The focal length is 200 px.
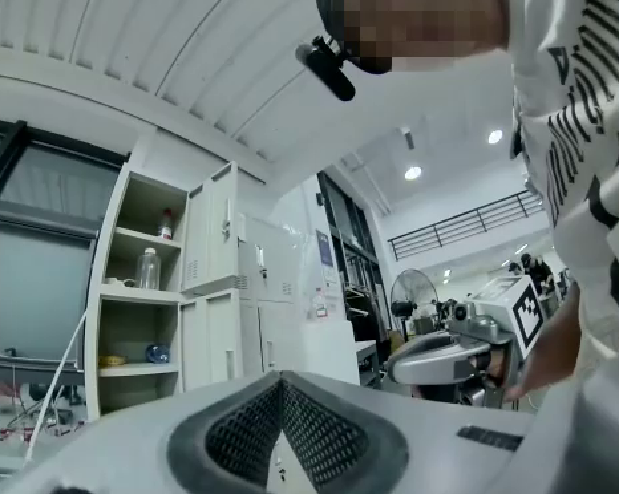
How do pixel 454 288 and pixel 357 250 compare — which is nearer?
pixel 357 250

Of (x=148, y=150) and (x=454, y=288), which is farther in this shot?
(x=454, y=288)

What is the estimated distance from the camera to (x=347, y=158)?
4658 millimetres

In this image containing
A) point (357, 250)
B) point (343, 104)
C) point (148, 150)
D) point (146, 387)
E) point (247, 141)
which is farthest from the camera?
point (357, 250)

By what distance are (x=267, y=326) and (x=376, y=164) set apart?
16.976 feet

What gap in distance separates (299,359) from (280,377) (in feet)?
3.06

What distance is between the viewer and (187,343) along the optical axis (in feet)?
1.65

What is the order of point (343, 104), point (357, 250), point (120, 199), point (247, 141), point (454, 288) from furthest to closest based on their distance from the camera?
point (454, 288)
point (357, 250)
point (247, 141)
point (343, 104)
point (120, 199)

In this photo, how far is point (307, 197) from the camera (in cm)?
267.1

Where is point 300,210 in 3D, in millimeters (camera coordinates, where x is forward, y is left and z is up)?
(2391, 98, 436)

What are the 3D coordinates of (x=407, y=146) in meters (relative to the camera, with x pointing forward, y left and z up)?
(4.551, -2.367, 2.426)

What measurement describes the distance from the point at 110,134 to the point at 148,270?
1.28 m

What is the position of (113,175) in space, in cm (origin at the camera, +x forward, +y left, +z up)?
(109.5, 146.9, 62.1)

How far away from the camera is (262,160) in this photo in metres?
1.90

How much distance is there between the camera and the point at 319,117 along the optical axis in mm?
1632

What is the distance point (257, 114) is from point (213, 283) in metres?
1.55

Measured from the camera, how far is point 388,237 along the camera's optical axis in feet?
20.68

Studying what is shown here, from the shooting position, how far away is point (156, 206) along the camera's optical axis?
29.15 inches

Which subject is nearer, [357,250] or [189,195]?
[189,195]

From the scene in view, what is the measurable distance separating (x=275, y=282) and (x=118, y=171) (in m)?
1.54

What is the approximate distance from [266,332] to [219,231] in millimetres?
478

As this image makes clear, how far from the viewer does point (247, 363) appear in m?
0.65

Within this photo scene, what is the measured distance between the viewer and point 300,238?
4.559 feet
